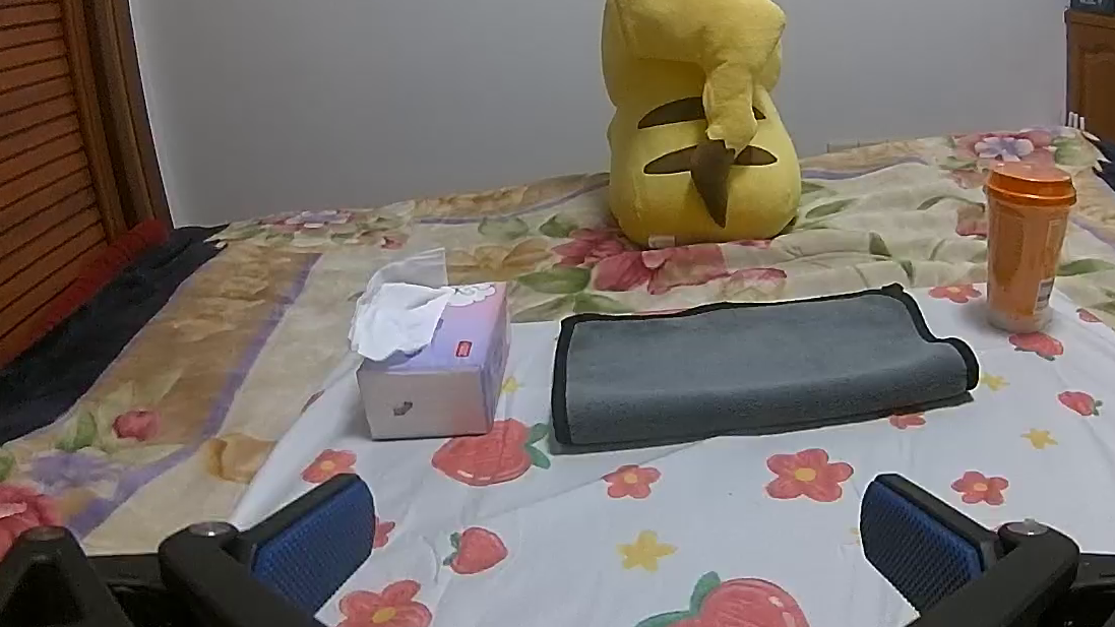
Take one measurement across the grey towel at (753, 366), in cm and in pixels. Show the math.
Actual size: about 30.0 cm
Edges: (553, 386), (967, 346)
Size in the image = sqrt((967 - 553)^2 + (386 - 346)^2) = 416 px
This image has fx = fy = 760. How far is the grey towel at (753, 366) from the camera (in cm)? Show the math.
Distance = focal length * actual size / size in the image = 760 * 30.0 / 416 = 54.8 cm
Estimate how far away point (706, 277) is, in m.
0.78
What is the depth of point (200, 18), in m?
1.63
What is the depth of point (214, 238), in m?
0.96
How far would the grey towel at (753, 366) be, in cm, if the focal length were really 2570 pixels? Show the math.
Distance = focal length * actual size / size in the image = 2570 * 30.0 / 416 = 185.3 cm
